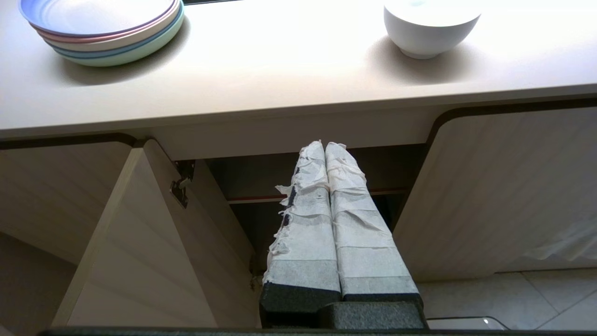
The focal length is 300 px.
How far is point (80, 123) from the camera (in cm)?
37.7
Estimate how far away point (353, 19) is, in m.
0.473
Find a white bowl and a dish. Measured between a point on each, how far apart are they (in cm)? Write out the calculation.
White bowl: at (421, 29), depth: about 33.7 cm
Dish: at (71, 17), depth: about 44.8 cm
Difference in the image plane: about 47.9 cm
Depth difference = 44.8 - 33.7 = 11.1 cm
Distance = sqrt(difference in the image plane^2 + depth difference^2) = sqrt(47.9^2 + 11.1^2) = 49.2 cm
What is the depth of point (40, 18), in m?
0.419
